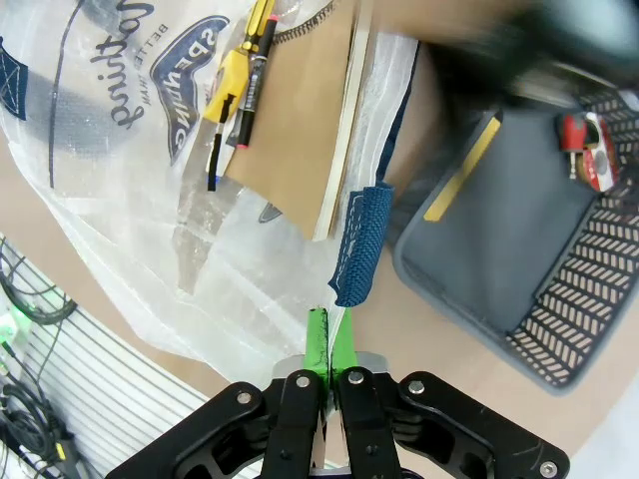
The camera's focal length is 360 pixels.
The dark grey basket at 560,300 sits 0.33 meters from the camera.
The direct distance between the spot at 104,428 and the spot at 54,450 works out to 0.16 meters.
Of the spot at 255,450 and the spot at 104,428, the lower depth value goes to the spot at 255,450.
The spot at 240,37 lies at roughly 0.29 meters from the camera.
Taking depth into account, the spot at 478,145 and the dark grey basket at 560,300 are 0.19 meters apart.
